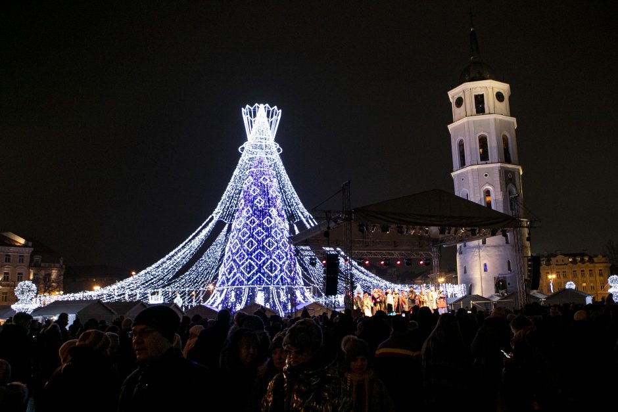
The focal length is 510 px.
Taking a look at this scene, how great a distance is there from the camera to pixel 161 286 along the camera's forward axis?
1118 inches

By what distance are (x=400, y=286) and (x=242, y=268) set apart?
935cm

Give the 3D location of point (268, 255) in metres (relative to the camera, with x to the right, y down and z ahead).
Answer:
(-2.01, 2.48, 25.14)

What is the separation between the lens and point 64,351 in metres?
4.46

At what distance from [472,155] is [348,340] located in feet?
122

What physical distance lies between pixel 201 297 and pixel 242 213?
16.4ft

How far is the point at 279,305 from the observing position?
80.0 ft

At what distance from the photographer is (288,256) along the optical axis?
1011 inches

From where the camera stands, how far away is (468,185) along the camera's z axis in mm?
38719

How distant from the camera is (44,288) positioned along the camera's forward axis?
60.1m

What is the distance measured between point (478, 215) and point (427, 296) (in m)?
7.27

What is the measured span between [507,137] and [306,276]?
19632 millimetres

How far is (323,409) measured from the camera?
254cm

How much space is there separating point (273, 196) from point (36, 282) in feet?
153

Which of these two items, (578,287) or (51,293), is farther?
(578,287)

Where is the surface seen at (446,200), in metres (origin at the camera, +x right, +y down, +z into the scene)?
(5.22, -0.20, 19.30)

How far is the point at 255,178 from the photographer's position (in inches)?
998

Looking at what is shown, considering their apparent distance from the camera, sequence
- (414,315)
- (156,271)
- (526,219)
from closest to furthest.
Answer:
(414,315) < (526,219) < (156,271)

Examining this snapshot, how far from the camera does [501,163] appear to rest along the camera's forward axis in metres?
38.0

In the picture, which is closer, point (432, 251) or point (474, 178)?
point (432, 251)

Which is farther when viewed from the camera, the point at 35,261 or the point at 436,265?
the point at 35,261

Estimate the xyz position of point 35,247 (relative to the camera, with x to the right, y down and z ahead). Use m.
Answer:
(-34.65, 5.24, 64.12)

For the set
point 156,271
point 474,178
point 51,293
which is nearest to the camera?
point 156,271
